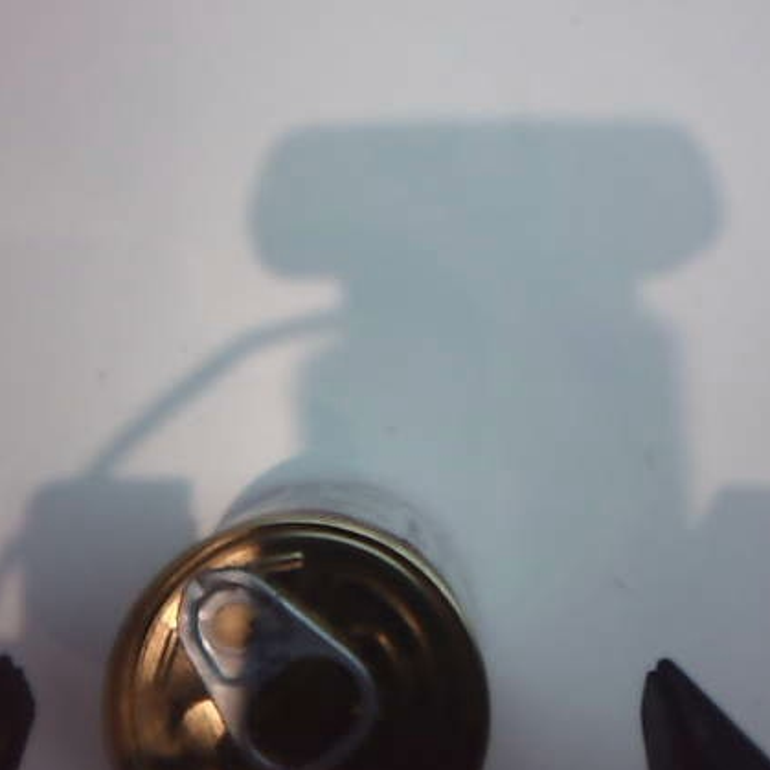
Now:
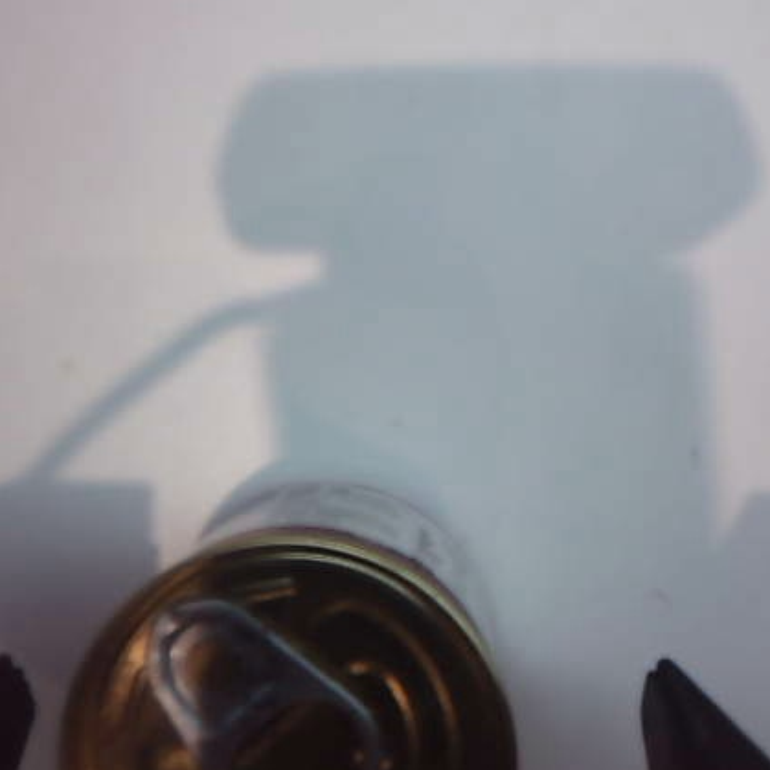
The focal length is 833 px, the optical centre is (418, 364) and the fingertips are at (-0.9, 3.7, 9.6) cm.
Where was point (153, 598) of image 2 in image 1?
[184, 568]
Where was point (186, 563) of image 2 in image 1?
[212, 538]
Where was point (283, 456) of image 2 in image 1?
[299, 456]
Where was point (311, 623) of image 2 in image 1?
[318, 592]
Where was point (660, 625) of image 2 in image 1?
[627, 611]
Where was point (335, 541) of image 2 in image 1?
[338, 520]
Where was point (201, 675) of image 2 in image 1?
[223, 634]
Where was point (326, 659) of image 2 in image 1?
[329, 622]
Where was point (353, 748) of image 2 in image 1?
[352, 698]
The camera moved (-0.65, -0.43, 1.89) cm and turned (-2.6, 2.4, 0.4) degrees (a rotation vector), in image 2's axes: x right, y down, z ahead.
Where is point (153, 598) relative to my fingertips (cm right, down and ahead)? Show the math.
In image 1: (184, 568)
Lens distortion: small
Without the rotation = (184, 568) rotated by (2.6, -2.4, -0.4) degrees = (150, 532)
Parallax in y = 532 − 598 = -66 px
Pixels from centre = 532 − 364 = 168 px
Depth = (focal length × move down − pixels from centre × move ahead) / parallax = (833 × (-0.43) − 168 × 1.89) / (-66) = (-358.19 − 317.52) / (-66) = -675.71 / (-66) = 10.2 cm
Right of the camera = (x − centre x) × depth / focal length = (153 − 418) × 10.2 / 833 = -3.2 cm
Down from the camera = (y − centre y) × depth / focal length = (598 − 364) × 10.2 / 833 = 2.9 cm
From the fingertips = (right, down, depth) − fingertips = (-3.2, 2.9, 10.2) − (-0.9, 3.7, 9.6) = (-2.3, -0.8, 0.6) cm
Between the fingers? maybe
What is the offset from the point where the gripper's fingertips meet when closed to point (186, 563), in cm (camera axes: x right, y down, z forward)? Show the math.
In image 1: (212, 538)
Lens distortion: small
Without the rotation = (212, 538) rotated by (2.6, -2.4, -0.4) degrees = (178, 502)
Parallax in y = 502 − 563 = -61 px
Pixels from centre = 502 − 364 = 138 px
Depth = (focal length × move down − pixels from centre × move ahead) / parallax = (833 × (-0.43) − 138 × 1.89) / (-61) = (-358.19 − 260.82) / (-61) = -619.01 / (-61) = 10.1 cm
Right of the camera = (x − centre x) × depth / focal length = (186 − 418) × 10.1 / 833 = -2.8 cm
Down from the camera = (y − centre y) × depth / focal length = (563 − 364) × 10.1 / 833 = 2.4 cm
From the fingertips = (right, down, depth) − fingertips = (-2.8, 2.4, 10.1) − (-0.9, 3.7, 9.6) = (-1.9, -1.3, 0.5) cm
Between the fingers? maybe
